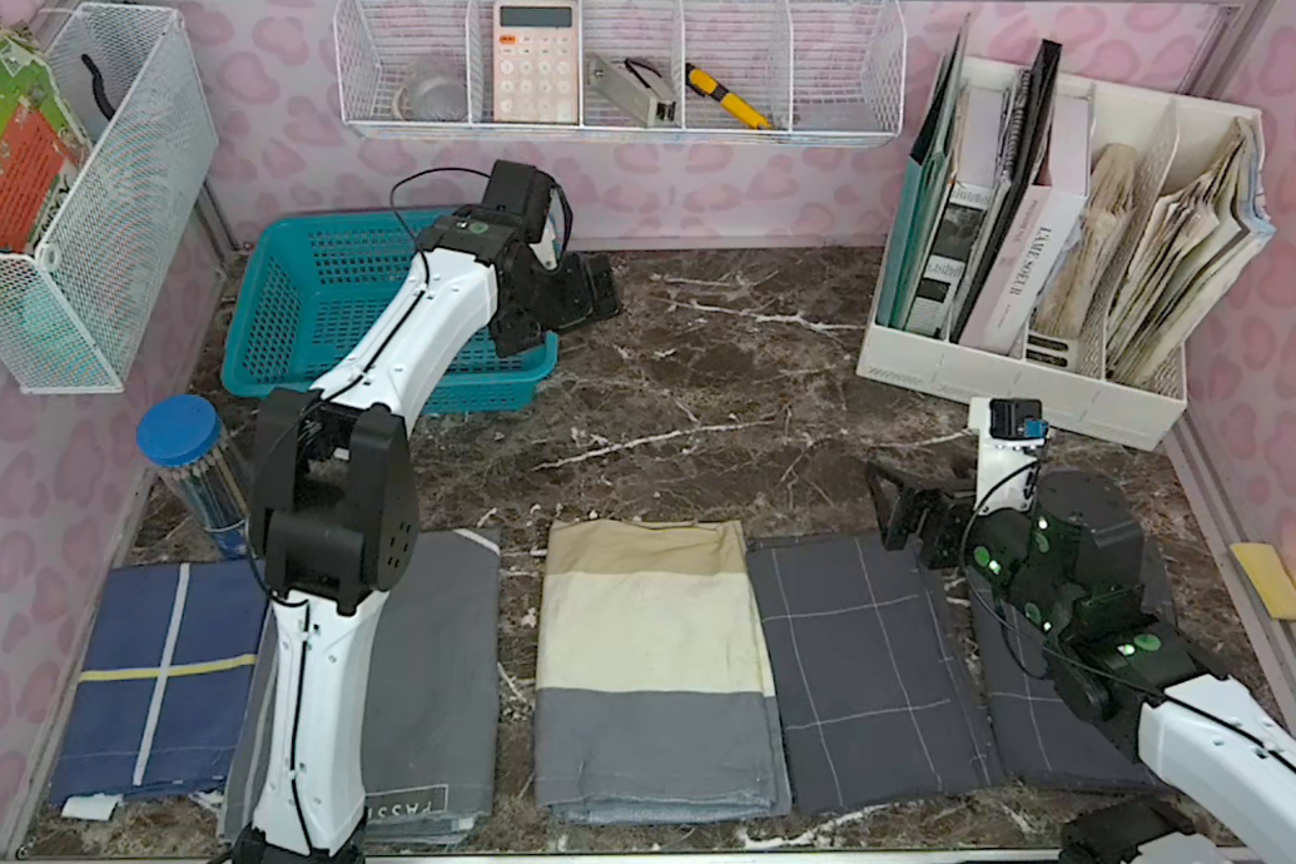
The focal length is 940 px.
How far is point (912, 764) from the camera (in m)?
0.811
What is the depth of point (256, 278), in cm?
106.2
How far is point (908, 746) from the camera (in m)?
0.824
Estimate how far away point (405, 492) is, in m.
0.603
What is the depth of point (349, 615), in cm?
60.6
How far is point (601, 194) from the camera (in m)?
1.218
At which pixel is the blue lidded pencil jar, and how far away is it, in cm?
(180, 437), 80.8 cm
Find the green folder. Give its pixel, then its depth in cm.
(924, 187), 89.4 cm
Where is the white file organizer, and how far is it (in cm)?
(1061, 244), 94.8 cm
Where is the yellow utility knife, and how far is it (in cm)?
(745, 114), 99.0 cm
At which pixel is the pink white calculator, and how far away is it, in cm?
(535, 83), 96.8 cm
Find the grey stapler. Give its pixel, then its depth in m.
(642, 98), 0.913 m
